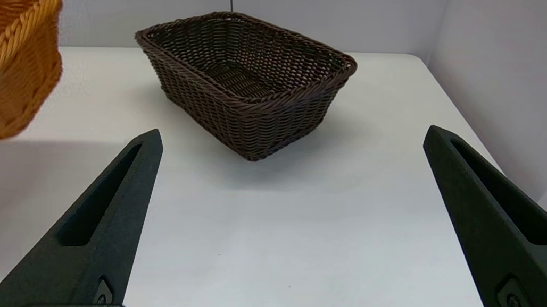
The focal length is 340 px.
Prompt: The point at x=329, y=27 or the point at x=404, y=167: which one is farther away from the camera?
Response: The point at x=329, y=27

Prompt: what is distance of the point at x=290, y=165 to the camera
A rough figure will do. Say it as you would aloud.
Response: Forty-two centimetres

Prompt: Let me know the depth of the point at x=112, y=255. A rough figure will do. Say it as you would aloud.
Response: Eight centimetres

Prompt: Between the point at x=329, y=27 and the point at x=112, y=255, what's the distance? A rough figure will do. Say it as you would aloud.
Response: Sixty-five centimetres

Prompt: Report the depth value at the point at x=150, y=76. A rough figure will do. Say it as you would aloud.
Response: Fifty-nine centimetres

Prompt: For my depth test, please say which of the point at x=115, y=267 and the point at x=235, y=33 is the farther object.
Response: The point at x=235, y=33

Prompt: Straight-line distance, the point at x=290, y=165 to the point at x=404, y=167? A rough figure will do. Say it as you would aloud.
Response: Fourteen centimetres

